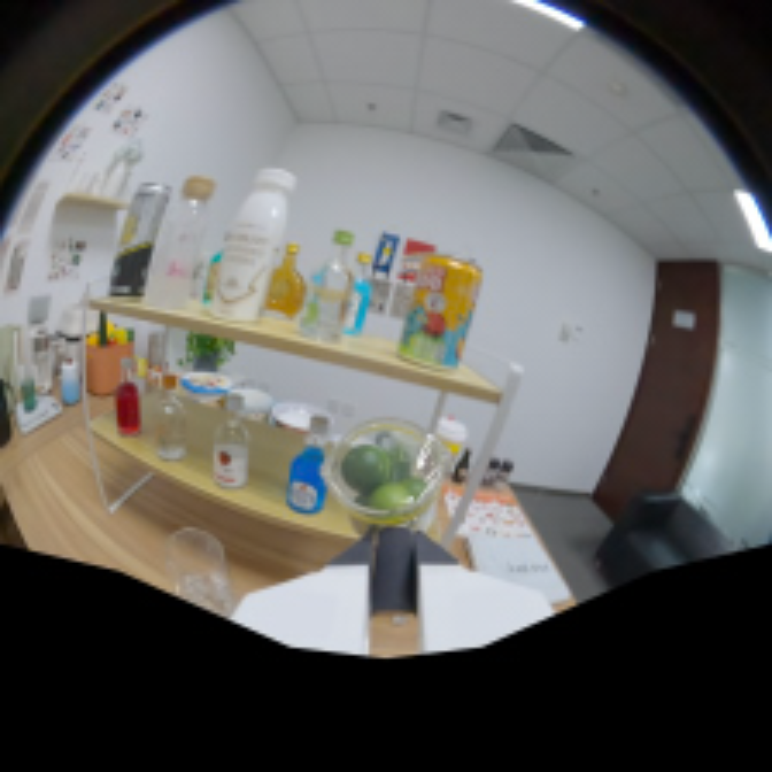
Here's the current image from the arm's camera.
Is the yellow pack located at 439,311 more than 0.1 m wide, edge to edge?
no
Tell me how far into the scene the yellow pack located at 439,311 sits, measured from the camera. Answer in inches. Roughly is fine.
9 in
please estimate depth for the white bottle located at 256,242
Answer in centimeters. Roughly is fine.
22 cm
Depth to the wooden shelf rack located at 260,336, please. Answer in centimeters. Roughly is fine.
22 cm
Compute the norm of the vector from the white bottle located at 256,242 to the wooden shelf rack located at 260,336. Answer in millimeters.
83 mm
